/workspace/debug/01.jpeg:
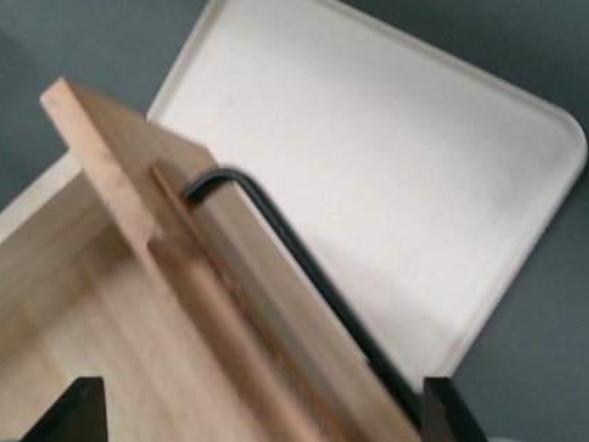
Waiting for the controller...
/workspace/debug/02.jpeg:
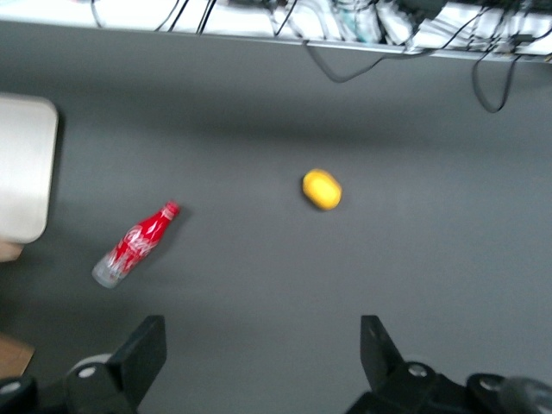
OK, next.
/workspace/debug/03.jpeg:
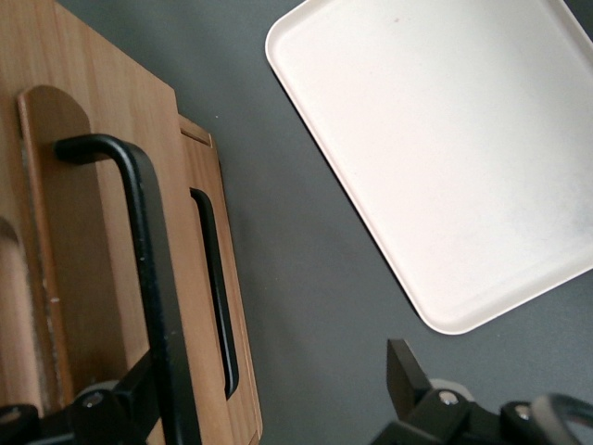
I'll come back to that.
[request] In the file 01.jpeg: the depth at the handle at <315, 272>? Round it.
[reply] 22 centimetres
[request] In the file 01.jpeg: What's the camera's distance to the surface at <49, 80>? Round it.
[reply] 59 centimetres
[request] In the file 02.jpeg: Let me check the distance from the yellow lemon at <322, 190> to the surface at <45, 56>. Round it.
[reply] 59 centimetres
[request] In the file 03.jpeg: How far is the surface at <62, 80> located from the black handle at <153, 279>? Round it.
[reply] 10 centimetres
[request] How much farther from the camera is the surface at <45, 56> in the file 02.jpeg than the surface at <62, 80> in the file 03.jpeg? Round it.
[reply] 48 centimetres
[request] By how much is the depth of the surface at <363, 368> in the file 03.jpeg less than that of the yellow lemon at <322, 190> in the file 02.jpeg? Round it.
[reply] 23 centimetres
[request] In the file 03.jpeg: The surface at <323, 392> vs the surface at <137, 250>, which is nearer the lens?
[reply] the surface at <137, 250>
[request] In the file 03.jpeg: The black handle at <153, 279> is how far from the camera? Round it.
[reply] 12 centimetres
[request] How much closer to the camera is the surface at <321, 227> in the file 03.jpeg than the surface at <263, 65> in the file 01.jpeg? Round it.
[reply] 13 centimetres
